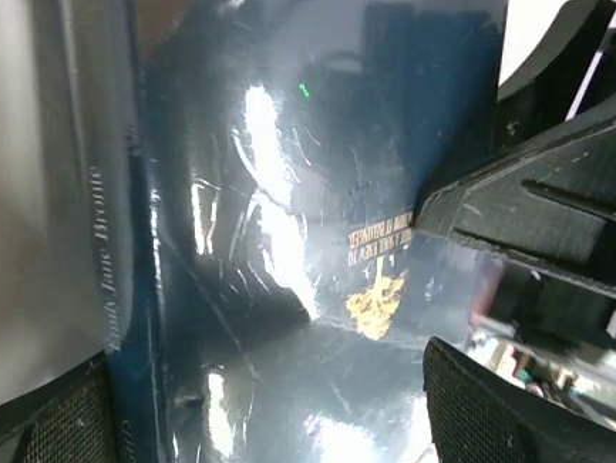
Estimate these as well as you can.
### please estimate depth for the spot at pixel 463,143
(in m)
0.194

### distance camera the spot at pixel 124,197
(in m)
0.099

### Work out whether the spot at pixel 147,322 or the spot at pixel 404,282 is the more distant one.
spot at pixel 404,282

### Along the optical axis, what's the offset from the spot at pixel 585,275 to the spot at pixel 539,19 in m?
0.303

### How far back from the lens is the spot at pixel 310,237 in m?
0.139

